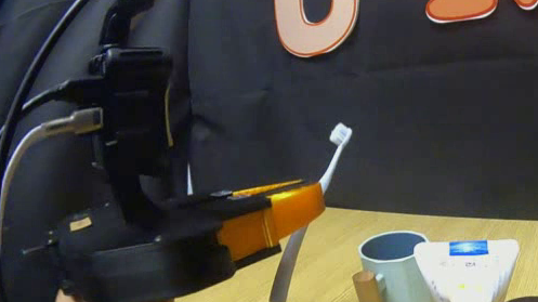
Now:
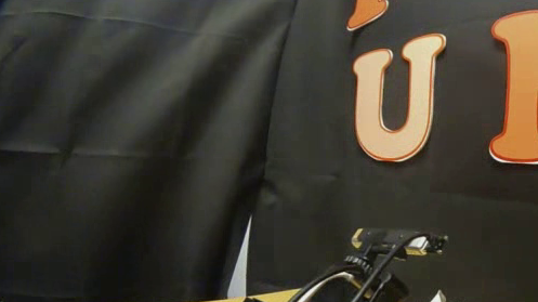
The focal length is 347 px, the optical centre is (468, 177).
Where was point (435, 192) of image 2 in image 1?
[373, 71]
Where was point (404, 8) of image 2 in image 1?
out of view
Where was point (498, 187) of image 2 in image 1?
[441, 52]
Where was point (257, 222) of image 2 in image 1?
[194, 163]
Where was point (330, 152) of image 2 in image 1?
[256, 66]
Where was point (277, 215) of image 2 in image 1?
[213, 149]
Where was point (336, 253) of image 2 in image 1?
[279, 169]
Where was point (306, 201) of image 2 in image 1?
[241, 126]
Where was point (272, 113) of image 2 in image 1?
[190, 46]
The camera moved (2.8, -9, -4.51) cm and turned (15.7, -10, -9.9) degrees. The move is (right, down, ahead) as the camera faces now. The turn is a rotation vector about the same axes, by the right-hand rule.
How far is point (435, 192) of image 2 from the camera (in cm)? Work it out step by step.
Match in image 1: (373, 71)
Lens distortion: too large to triangulate
Depth by eye: about 68.3 cm
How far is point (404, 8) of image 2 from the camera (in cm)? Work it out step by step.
Match in image 1: out of view, so can't triangulate
Depth by eye: about 73.3 cm
